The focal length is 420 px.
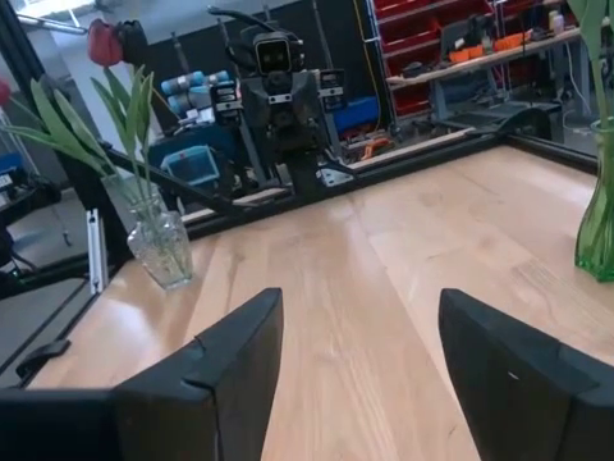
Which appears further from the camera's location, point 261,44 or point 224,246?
point 224,246

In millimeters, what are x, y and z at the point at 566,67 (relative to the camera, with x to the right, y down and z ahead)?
(2377, -1497, 3651)

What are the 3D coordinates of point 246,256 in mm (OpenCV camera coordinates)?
(-90, 39, 623)

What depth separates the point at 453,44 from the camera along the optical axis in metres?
3.301

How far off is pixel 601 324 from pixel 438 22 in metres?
4.424

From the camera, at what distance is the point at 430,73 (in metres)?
2.885

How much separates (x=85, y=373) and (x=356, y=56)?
4523 mm

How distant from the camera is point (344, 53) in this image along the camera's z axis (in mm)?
4437

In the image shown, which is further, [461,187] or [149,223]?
[461,187]

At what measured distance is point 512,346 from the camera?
7.1 centimetres

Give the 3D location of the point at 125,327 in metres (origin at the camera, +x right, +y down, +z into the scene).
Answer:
(-0.228, 0.122, 0.530)

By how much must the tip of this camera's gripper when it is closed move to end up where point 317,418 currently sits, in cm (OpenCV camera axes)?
(-0.8, 11.9, 19.4)

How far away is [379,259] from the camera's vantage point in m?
0.490

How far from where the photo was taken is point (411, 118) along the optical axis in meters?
4.265

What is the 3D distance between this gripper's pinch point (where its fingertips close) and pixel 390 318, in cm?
28.7

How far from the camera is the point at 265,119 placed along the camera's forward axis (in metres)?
0.558

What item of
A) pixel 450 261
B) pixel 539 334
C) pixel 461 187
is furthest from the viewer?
pixel 461 187

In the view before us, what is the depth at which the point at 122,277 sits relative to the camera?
71.0 centimetres

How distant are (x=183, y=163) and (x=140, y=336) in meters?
2.343

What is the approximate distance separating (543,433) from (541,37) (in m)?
3.564

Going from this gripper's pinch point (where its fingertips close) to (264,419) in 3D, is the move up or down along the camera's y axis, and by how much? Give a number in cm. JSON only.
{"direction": "down", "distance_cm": 2.1}

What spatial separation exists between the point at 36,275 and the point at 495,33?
3680 mm

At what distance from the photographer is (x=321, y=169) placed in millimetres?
794

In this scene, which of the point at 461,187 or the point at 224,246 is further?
the point at 224,246

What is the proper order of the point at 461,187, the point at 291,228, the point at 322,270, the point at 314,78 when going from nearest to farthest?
the point at 322,270 < the point at 314,78 < the point at 461,187 < the point at 291,228

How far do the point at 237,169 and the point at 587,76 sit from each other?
287.9 centimetres

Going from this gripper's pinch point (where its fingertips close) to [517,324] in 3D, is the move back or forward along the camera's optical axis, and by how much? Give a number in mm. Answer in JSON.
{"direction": "back", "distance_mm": 27}
